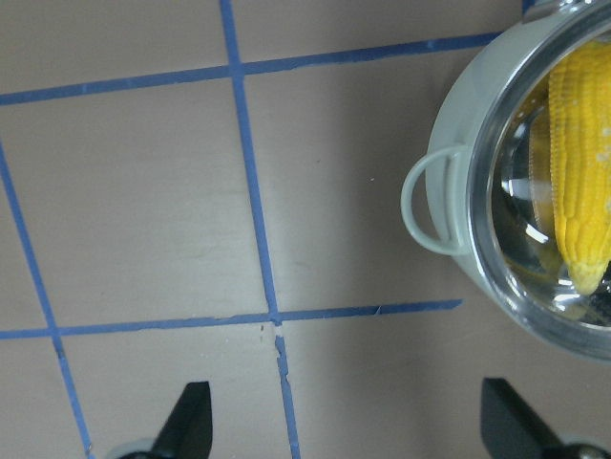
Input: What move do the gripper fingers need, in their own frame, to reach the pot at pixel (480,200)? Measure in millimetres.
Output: 93mm to the right, 63mm up and 122mm forward.
